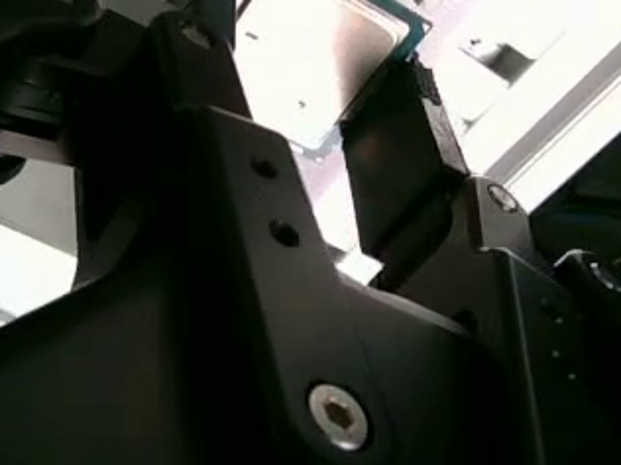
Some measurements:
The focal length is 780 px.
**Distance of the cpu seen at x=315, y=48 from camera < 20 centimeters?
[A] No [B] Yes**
B

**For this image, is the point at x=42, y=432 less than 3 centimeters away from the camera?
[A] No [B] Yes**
A

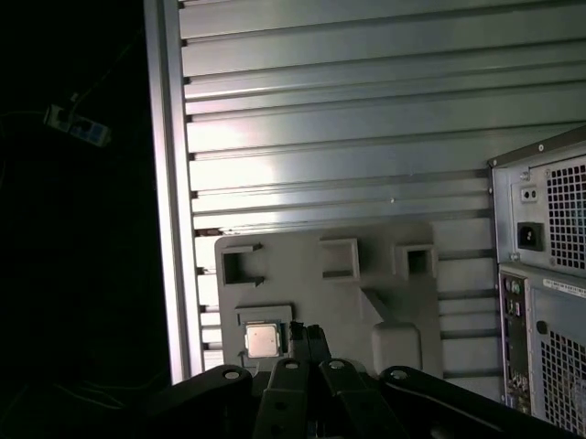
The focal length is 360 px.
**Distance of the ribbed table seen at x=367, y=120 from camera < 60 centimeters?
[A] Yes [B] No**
A

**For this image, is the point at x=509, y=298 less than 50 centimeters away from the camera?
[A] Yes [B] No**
A

